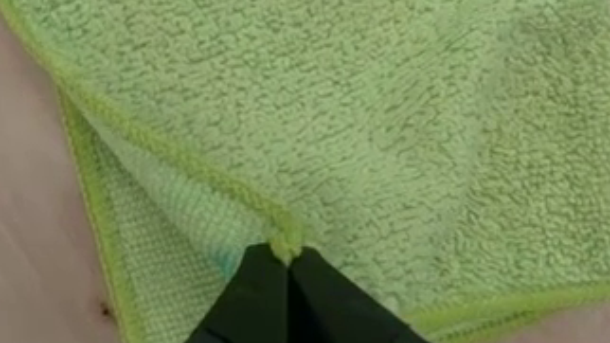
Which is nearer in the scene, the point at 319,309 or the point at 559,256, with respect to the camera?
the point at 319,309

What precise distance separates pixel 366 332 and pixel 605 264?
115 mm

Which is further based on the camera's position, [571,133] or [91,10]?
[571,133]

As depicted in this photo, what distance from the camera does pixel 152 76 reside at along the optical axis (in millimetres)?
141

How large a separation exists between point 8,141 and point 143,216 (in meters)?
0.037

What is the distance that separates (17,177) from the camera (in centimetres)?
14.0

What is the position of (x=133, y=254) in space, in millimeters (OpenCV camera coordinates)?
(-41, 20, 144)

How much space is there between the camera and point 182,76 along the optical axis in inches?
5.62

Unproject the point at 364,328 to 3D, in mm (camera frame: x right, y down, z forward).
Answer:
(7, 19, 74)

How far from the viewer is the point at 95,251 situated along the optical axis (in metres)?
0.144

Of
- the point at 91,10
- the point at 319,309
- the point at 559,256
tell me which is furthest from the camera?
the point at 559,256

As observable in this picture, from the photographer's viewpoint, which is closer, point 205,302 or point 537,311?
point 205,302

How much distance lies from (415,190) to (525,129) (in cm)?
3.5

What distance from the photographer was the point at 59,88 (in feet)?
0.461

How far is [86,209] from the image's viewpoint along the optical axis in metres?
0.143

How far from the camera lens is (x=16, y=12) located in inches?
5.37

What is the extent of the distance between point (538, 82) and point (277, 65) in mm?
68

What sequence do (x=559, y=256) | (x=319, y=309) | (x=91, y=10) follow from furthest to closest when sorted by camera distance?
(x=559, y=256), (x=91, y=10), (x=319, y=309)

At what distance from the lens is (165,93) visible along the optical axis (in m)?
0.142

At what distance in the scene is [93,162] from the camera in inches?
5.64

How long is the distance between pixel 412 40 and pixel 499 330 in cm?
7.8

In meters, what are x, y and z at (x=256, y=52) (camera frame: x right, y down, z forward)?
(-0.012, -0.029, 0.147)

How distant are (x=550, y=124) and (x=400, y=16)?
4.8 centimetres
